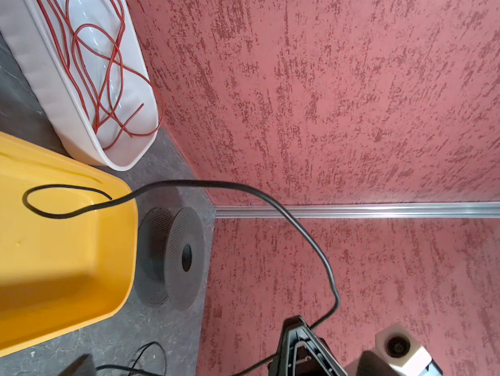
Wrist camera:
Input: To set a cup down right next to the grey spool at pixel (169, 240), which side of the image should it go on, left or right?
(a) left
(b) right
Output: (a) left
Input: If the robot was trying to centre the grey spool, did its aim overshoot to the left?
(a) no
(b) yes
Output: (a) no
